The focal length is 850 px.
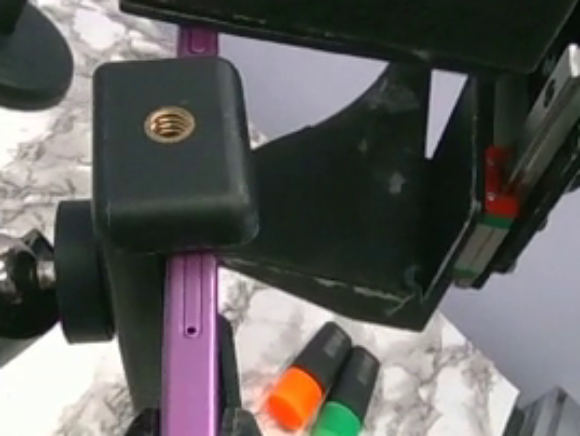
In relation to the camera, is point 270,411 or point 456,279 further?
point 270,411

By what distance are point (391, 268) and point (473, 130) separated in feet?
0.14

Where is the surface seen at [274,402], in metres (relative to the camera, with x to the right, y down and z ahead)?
(-0.009, 0.106, 0.480)

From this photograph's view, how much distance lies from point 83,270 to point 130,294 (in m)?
0.03

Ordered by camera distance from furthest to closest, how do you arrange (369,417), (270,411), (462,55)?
(369,417), (270,411), (462,55)

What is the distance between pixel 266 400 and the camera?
1.595 ft

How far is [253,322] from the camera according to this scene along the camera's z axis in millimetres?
533

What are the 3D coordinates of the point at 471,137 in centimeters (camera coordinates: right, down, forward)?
(4.3, -1.9, 20.9)

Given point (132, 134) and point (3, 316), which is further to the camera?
point (3, 316)

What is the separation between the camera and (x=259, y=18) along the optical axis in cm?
15.7

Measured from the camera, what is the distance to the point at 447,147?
23.0cm

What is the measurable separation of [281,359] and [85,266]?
1.216ft

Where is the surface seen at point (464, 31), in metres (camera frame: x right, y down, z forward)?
(0.030, -0.032, 0.154)

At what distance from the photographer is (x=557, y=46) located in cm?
18.3

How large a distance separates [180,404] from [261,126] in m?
0.62

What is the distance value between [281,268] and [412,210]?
0.04m

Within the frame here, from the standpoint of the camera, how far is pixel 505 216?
0.638 feet

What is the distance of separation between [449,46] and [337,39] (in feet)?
0.07

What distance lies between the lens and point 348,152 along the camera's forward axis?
0.24 m

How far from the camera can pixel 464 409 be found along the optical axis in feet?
2.04

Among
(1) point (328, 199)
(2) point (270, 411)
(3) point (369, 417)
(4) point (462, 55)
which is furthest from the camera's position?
(3) point (369, 417)

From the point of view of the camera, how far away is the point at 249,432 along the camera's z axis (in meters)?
0.13
